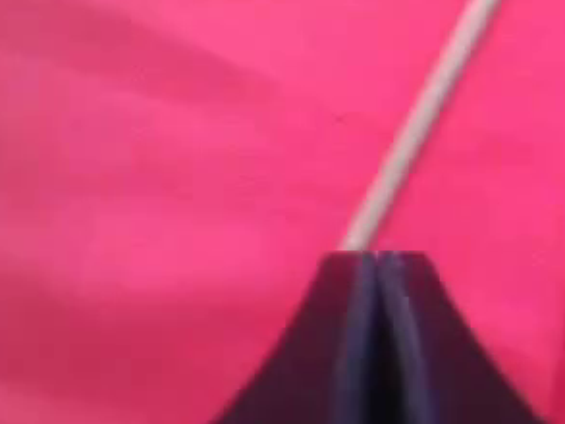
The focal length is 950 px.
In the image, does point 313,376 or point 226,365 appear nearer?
point 313,376

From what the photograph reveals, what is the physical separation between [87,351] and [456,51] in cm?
12.8

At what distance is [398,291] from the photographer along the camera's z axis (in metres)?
0.104

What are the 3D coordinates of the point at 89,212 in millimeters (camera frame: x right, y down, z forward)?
(-51, 0, 264)

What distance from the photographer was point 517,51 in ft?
0.865

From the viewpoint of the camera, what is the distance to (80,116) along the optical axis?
26.2cm

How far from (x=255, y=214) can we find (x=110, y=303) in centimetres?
4.4

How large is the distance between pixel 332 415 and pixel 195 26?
7.58 inches

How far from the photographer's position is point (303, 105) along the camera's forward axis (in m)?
0.263

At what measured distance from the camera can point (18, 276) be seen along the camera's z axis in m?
0.264

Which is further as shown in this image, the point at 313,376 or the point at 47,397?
the point at 47,397

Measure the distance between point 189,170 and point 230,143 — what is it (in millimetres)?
13

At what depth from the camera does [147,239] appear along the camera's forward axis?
26.5cm

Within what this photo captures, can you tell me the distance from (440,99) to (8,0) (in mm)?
121

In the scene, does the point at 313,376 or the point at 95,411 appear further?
the point at 95,411

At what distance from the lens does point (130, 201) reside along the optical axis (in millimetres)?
264

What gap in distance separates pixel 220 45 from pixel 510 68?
0.082m

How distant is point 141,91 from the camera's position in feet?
0.858

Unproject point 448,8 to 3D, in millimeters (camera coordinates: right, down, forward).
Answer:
(47, -57, 262)

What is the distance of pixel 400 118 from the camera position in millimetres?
264

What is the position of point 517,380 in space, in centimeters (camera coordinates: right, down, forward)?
(6.6, 4.7, 27.0)
